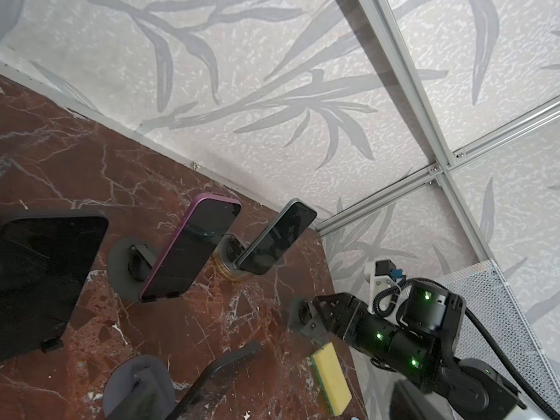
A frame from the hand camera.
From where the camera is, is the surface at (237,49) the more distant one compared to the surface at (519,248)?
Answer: no
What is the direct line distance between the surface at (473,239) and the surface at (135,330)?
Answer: I'd say 716 millimeters.
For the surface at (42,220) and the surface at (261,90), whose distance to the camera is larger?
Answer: It's the surface at (261,90).
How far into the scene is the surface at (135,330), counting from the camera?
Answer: It's about 367 millimeters away.
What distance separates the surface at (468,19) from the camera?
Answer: I'd say 503 millimeters.
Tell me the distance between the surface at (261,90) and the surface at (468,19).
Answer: Close to 344 millimeters.
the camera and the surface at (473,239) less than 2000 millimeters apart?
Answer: yes
